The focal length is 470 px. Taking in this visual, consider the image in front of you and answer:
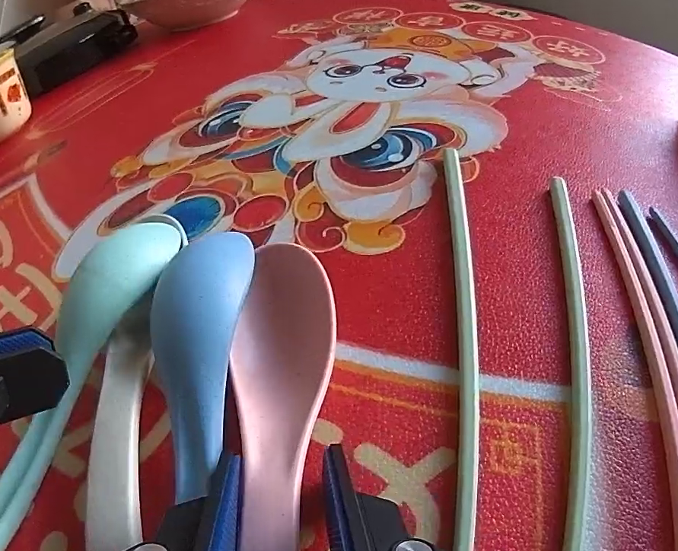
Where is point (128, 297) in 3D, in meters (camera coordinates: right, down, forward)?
(-0.071, 0.006, 0.148)

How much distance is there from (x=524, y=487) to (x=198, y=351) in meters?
0.100

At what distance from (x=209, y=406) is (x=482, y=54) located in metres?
0.361

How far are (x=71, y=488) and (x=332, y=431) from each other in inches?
3.45

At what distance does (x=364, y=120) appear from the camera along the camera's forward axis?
0.273 m

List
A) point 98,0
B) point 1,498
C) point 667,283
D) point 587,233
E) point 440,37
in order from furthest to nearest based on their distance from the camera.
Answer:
point 98,0 → point 440,37 → point 587,233 → point 667,283 → point 1,498

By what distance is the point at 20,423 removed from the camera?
0.143 meters

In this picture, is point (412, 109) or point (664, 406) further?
point (412, 109)

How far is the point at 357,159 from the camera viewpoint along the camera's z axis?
0.788ft

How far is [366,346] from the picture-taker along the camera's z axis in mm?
154

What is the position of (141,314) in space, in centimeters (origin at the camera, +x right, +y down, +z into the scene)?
(-6.7, 1.2, 15.0)

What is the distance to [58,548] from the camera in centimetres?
10.8

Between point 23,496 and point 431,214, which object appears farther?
point 431,214

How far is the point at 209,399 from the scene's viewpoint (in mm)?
122

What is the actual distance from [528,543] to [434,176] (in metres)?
0.167

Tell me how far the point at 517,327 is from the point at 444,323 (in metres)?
0.026

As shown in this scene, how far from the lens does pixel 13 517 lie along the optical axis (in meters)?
0.110

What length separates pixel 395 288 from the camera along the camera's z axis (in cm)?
17.2

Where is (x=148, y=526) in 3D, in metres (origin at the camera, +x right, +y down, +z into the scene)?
(-0.054, 0.072, 0.114)

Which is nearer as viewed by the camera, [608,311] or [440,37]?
[608,311]

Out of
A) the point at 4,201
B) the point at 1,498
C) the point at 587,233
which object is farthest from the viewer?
the point at 4,201

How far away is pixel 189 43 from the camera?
481 mm

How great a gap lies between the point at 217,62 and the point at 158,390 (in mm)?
352
